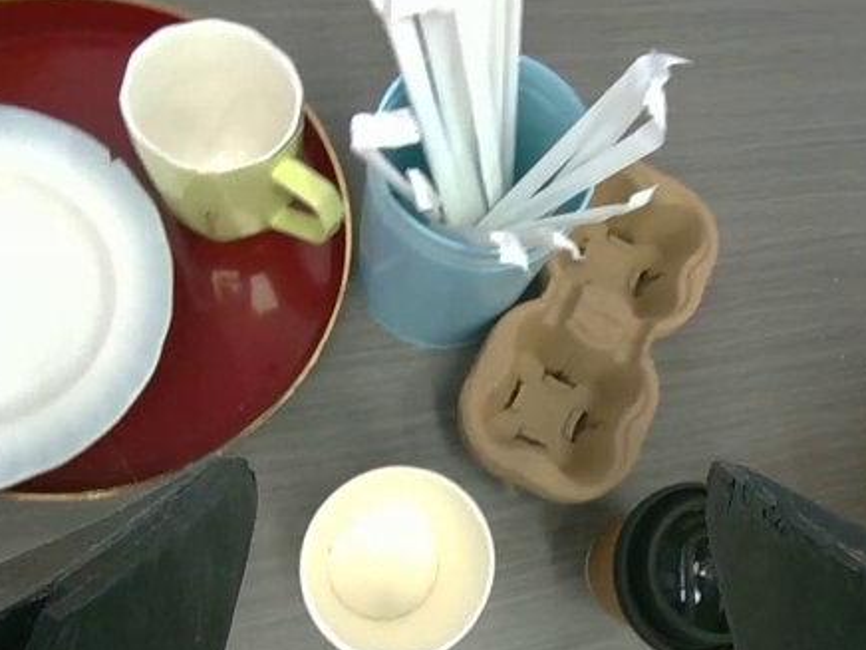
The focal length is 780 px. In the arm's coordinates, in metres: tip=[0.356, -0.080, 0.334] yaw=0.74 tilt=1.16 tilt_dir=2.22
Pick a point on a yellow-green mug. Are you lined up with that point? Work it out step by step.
Yellow-green mug: at (209, 94)
Where the gripper would land if it went straight down: (383, 544)
Offset right in the picture ≈ -0.099 m
Offset up in the picture ≈ 0.230 m
Picture right, in the arm's axes = (cos(yaw), sin(yaw)) = (cos(0.74), sin(0.74)) = (0.738, 0.674)
Picture up, in the arm's axes = (-sin(yaw), cos(yaw)) = (-0.674, 0.738)
Move = offset right × picture right + offset up × picture up = -0.099 × (0.738, 0.674) + 0.230 × (-0.674, 0.738) = (-0.228, 0.103) m
Target = tip + move = (0.356, -0.080) + (-0.228, 0.103) = (0.128, 0.023) m
Distance to move = √((-0.228)² + 0.103²) = 0.250 m
Lined up (within 0.02 m)? 0.250 ≥ 0.02, so no
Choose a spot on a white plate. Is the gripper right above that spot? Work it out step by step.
White plate: at (14, 263)
Where the gripper would land if it went straight down: (383, 544)
Offset right in the picture ≈ -0.202 m
Offset up in the picture ≈ 0.152 m
Picture right, in the arm's axes = (cos(yaw), sin(yaw)) = (cos(0.74), sin(0.74)) = (0.738, 0.674)
Picture up, in the arm's axes = (-sin(yaw), cos(yaw)) = (-0.674, 0.738)
Move = offset right × picture right + offset up × picture up = -0.202 × (0.738, 0.674) + 0.152 × (-0.674, 0.738) = (-0.252, -0.024) m
Target = tip + move = (0.356, -0.080) + (-0.252, -0.024) = (0.104, -0.104) m
Distance to move = √((-0.252)² + (-0.024)²) = 0.253 m
Lined up (within 0.02 m)? 0.253 ≥ 0.02, so no
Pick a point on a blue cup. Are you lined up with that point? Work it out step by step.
Blue cup: at (435, 289)
Where the gripper would land if it went straight down: (383, 544)
Offset right in the picture ≈ 0.021 m
Offset up in the picture ≈ 0.126 m
Picture right, in the arm's axes = (cos(yaw), sin(yaw)) = (cos(0.74), sin(0.74)) = (0.738, 0.674)
Picture up, in the arm's axes = (-sin(yaw), cos(yaw)) = (-0.674, 0.738)
Move = offset right × picture right + offset up × picture up = 0.021 × (0.738, 0.674) + 0.126 × (-0.674, 0.738) = (-0.069, 0.107) m
Target = tip + move = (0.356, -0.080) + (-0.069, 0.107) = (0.287, 0.027) m
Distance to move = √((-0.069)² + 0.107²) = 0.127 m
Lined up (within 0.02 m)? 0.127 ≥ 0.02, so no
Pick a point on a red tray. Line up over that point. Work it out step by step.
Red tray: at (259, 299)
Where the gripper would land if it went straight down: (383, 544)
Offset right in the picture ≈ -0.072 m
Offset up in the picture ≈ 0.146 m
Picture right, in the arm's axes = (cos(yaw), sin(yaw)) = (cos(0.74), sin(0.74)) = (0.738, 0.674)
Picture up, in the arm's axes = (-sin(yaw), cos(yaw)) = (-0.674, 0.738)
Move = offset right × picture right + offset up × picture up = -0.072 × (0.738, 0.674) + 0.146 × (-0.674, 0.738) = (-0.152, 0.059) m
Target = tip + move = (0.356, -0.080) + (-0.152, 0.059) = (0.204, -0.021) m
Distance to move = √((-0.152)² + 0.059²) = 0.163 m
Lined up already (within 0.02 m)? 0.163 ≥ 0.02, so no
